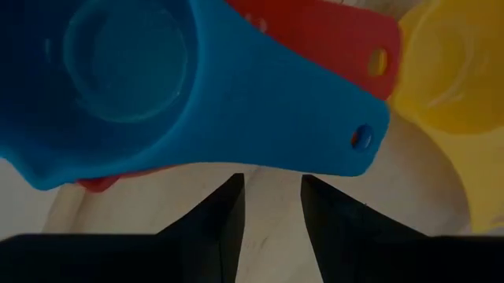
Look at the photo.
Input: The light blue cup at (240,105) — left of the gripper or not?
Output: Yep
